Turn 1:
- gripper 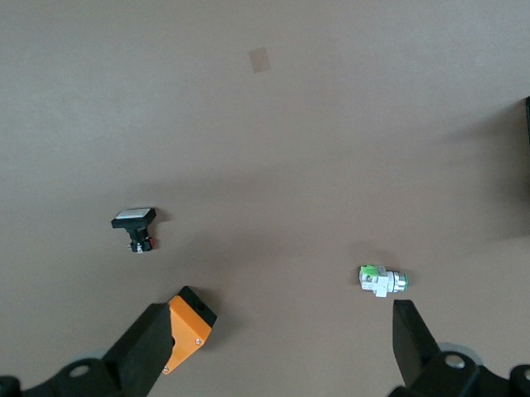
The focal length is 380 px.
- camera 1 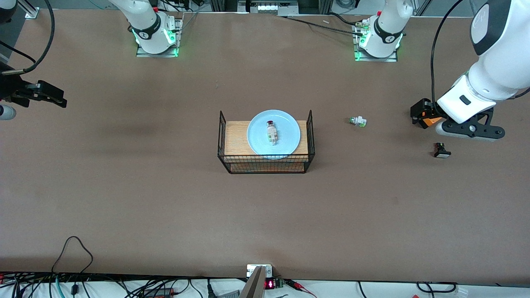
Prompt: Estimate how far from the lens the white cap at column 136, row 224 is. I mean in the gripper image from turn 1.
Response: The white cap at column 136, row 224 has a depth from the camera of 50.9 cm.

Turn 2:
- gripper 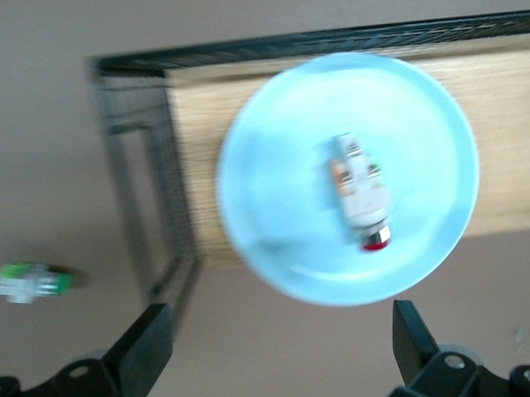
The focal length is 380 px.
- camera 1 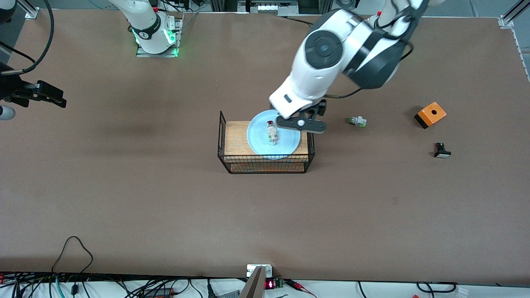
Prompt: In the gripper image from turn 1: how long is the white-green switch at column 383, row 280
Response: The longest side of the white-green switch at column 383, row 280 is approximately 6.7 cm.

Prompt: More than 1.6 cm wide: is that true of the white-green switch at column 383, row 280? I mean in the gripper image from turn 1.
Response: Yes

